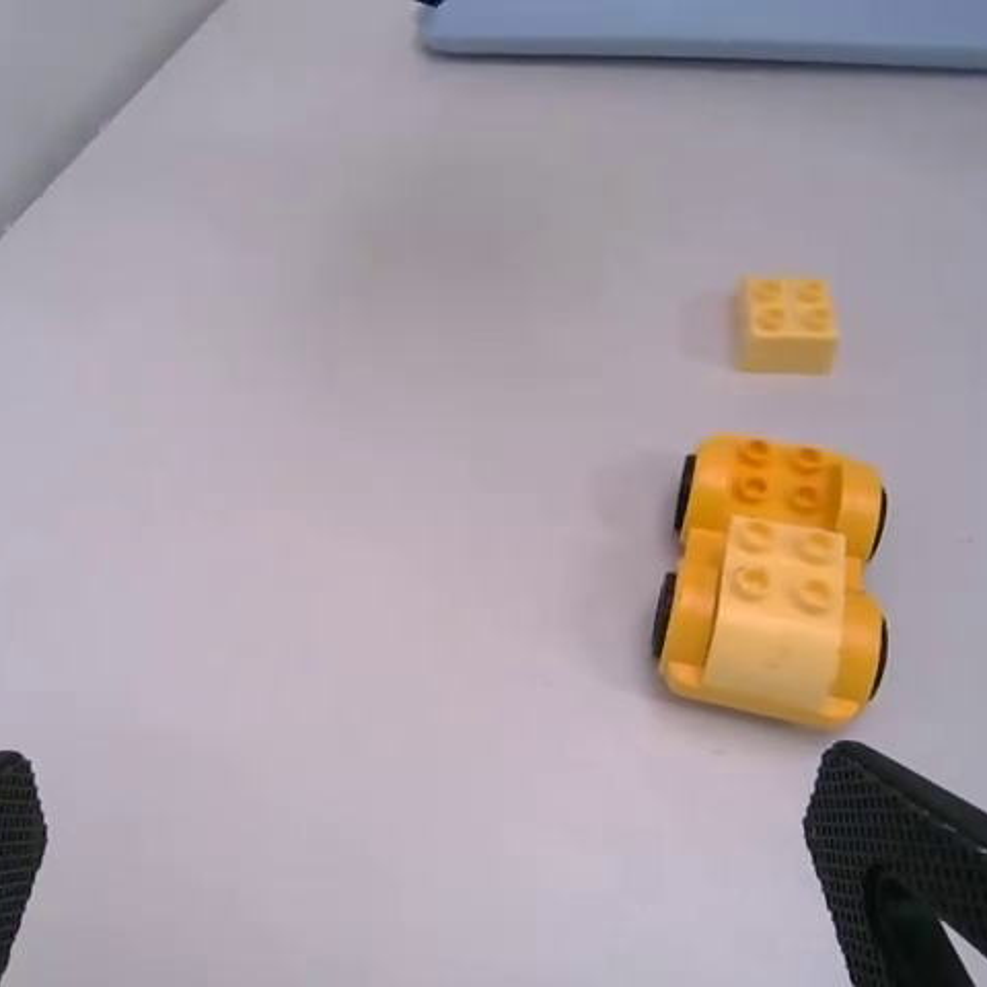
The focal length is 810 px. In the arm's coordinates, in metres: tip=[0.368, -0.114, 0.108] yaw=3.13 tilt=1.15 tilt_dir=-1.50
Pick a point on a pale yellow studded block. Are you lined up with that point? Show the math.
Pale yellow studded block: at (786, 313)
Spot straight below the gripper: (528, 983)
Gap right in the image: about 0.120 m
Gap up in the image: about 0.219 m
Image right, in the arm's axes = (cos(yaw), sin(yaw)) = (cos(3.13), sin(3.13)) = (-1.000, 0.012)
Image up, in the arm's axes = (-sin(yaw), cos(yaw)) = (-0.012, -1.000)
Move = gap right * image right + gap up * image up = 0.120 * (-1.000, 0.012) + 0.219 * (-0.012, -1.000) = (-0.123, -0.218) m
Target = tip + move = (0.368, -0.114) + (-0.123, -0.218) = (0.245, -0.332) m
Distance to move = sqrt((-0.123)^2 + (-0.218)^2) = 0.250 m
Lined up (within 0.02 m)? 0.250 >= 0.02, so no
